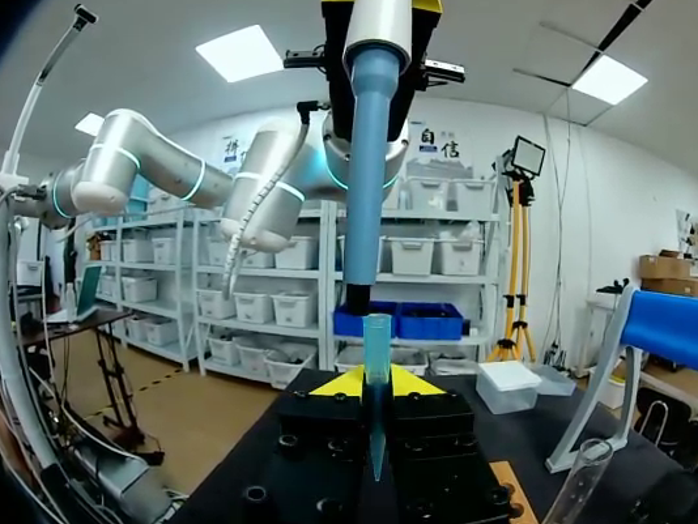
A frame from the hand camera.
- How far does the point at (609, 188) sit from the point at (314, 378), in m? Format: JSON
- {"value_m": 3.32}
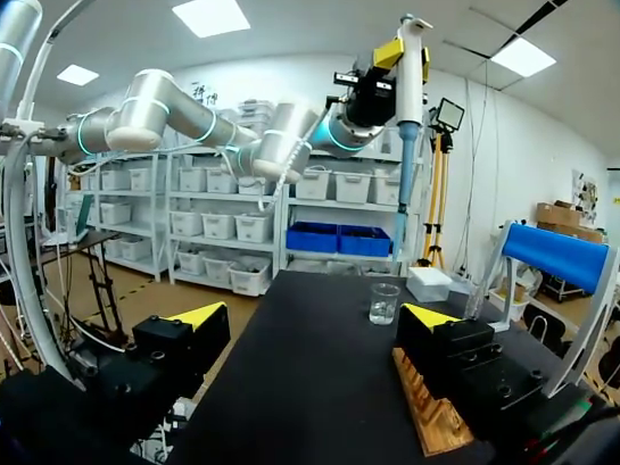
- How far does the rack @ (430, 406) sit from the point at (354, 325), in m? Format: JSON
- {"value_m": 0.29}
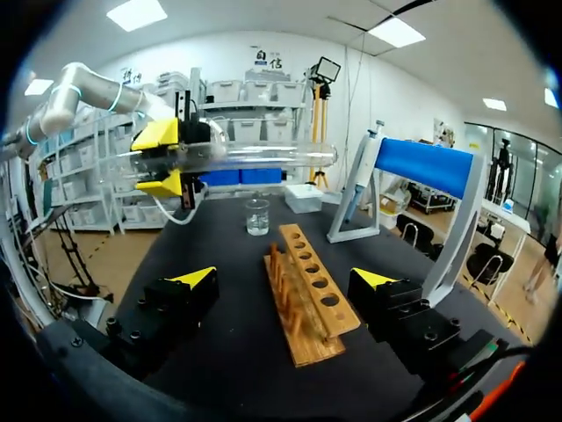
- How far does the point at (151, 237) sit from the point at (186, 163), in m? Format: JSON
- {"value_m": 2.19}
